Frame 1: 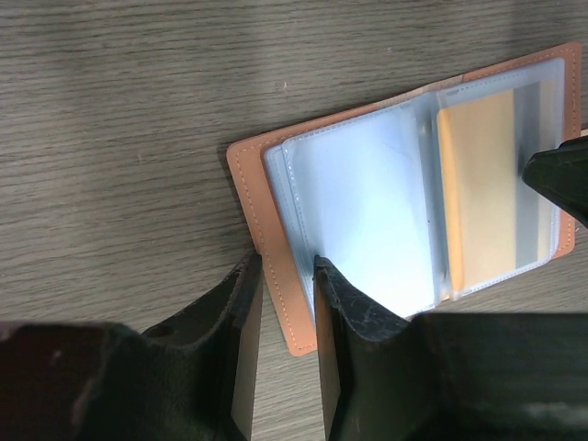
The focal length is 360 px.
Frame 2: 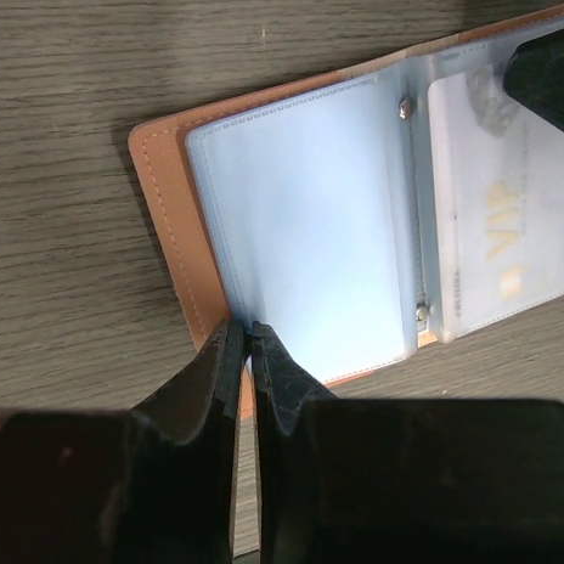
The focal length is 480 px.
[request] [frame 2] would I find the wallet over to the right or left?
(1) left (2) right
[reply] 2
